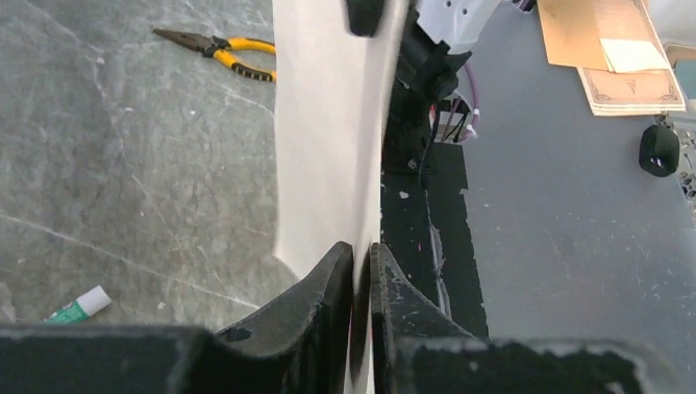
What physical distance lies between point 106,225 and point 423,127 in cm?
37.7

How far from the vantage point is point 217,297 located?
0.458m

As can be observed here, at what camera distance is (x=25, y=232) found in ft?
1.465

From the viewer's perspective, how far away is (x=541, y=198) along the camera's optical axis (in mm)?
597

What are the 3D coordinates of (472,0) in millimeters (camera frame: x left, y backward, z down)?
(-119, -418, -187)

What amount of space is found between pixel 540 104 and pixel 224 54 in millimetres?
462

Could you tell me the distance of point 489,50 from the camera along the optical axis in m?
0.698

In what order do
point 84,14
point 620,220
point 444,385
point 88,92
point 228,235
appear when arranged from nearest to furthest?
point 444,385, point 228,235, point 88,92, point 84,14, point 620,220

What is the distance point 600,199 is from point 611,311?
162 mm

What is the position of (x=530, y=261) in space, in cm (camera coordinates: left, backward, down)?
(-23.1, -55.2, 8.1)

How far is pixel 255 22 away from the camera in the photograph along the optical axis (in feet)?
2.029

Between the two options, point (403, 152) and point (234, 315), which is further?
point (403, 152)

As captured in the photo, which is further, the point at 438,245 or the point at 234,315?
the point at 438,245

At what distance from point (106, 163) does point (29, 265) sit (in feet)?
0.398

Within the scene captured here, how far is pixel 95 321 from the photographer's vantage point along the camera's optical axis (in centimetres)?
42.7

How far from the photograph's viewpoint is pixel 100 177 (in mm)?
484

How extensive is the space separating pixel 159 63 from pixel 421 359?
59.9cm

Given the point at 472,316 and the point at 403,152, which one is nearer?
the point at 472,316

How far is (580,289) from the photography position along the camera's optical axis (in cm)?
55.1

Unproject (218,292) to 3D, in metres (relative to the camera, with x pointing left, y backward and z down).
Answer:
(0.129, -0.460, 0.096)

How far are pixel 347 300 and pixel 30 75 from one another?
21.68 inches

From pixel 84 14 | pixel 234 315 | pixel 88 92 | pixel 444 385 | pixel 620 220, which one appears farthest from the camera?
pixel 620 220

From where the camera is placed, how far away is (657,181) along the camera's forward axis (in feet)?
2.170
